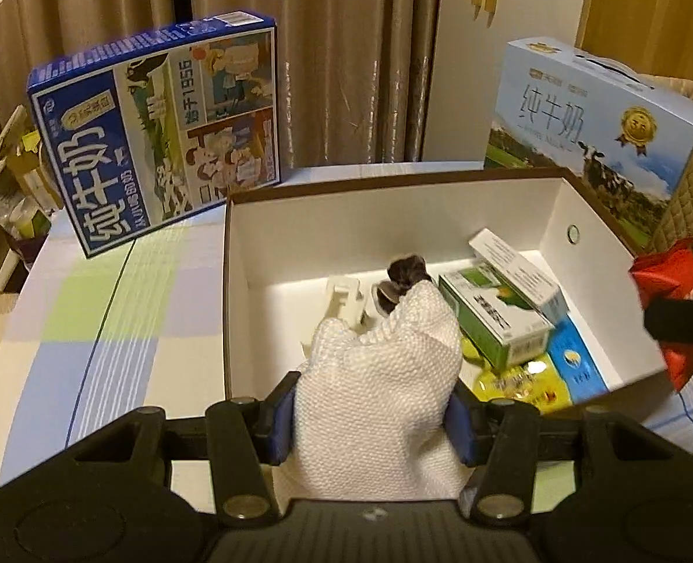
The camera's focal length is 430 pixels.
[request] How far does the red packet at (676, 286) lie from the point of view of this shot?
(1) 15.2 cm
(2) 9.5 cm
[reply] 1
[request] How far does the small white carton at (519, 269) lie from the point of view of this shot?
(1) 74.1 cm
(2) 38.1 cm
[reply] 2
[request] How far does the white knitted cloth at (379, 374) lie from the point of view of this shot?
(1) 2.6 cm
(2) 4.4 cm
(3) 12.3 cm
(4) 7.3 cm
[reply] 3
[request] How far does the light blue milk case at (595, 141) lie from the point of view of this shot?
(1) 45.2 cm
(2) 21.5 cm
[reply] 1
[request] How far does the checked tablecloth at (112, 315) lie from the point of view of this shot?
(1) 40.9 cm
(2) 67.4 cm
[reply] 1
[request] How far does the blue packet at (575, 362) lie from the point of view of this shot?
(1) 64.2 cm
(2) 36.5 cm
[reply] 2
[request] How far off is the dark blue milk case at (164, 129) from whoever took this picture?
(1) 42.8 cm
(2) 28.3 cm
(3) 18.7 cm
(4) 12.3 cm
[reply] 1
